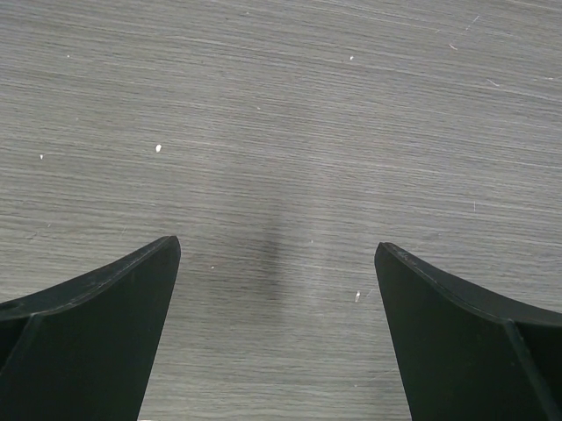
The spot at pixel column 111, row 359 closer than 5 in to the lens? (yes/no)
Yes.
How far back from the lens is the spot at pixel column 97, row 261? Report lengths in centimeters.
23.8 cm, roughly.
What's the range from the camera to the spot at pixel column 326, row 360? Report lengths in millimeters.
250 mm.
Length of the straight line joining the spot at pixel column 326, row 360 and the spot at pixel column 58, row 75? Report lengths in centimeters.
Roughly 28.7 cm in a straight line.
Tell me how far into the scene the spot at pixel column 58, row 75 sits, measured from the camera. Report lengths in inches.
The depth is 9.8 in.
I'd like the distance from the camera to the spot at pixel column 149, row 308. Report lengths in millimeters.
The camera is 119 mm from the spot at pixel column 149, row 308.
